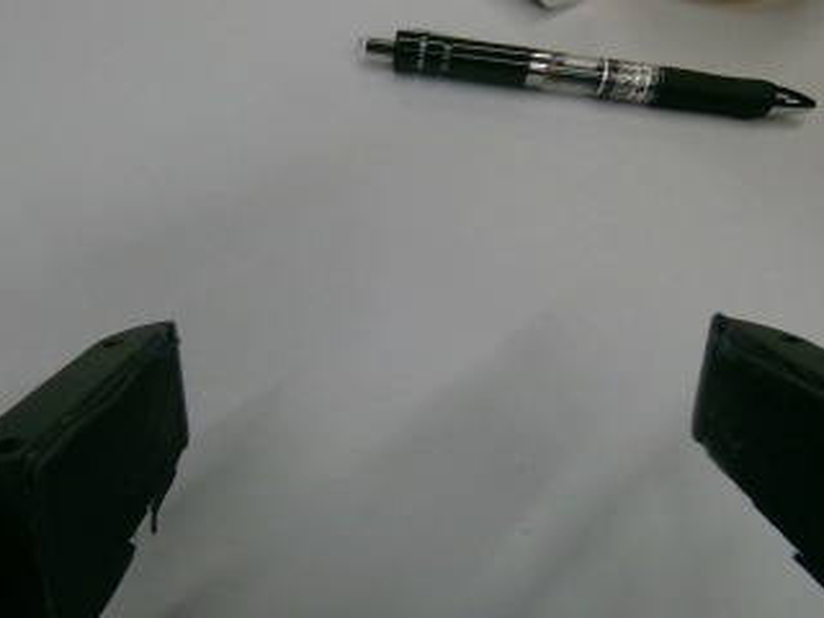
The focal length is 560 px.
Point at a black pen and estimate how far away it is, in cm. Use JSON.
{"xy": [431, 55], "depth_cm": 17.7}
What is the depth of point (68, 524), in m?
0.058
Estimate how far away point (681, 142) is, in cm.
17.7
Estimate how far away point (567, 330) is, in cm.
13.8
